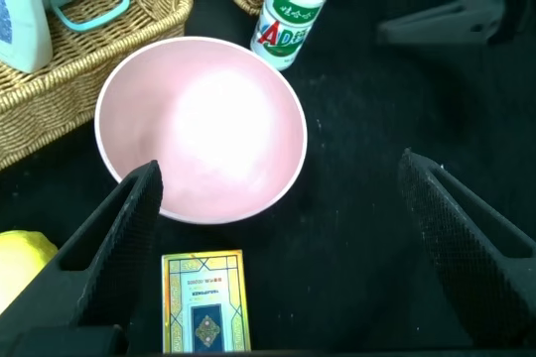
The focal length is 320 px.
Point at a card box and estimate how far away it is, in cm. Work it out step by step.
Position in the image: (202, 303)
Opposite edges: (161, 305), (246, 299)
Apparent size = √((246 − 161)² + (305 − 299)²) = 85 px
Real size ≈ 6.0 cm
Distance from the camera = focal length × real size ÷ apparent size = 320 × 6.0 ÷ 85 = 22.6 cm
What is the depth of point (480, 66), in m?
0.438
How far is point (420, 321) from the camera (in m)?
0.280
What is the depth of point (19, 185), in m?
0.245
